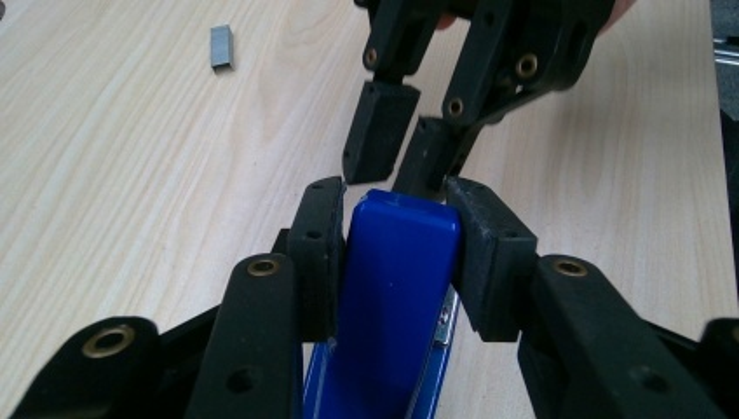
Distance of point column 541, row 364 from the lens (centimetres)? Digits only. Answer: 6.7
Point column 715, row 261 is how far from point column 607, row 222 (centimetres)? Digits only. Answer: 4.8
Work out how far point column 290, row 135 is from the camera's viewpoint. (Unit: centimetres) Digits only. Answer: 22.2
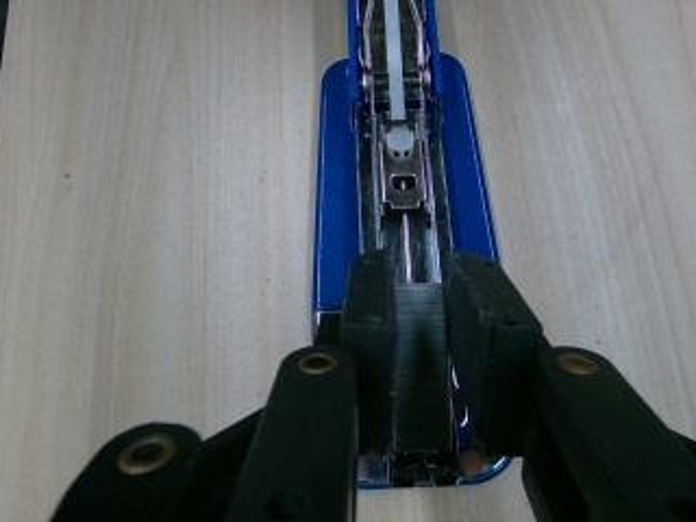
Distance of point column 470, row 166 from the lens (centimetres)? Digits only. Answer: 14.5
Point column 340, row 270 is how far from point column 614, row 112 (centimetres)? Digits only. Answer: 11.0
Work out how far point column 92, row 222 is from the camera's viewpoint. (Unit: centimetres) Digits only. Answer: 16.6
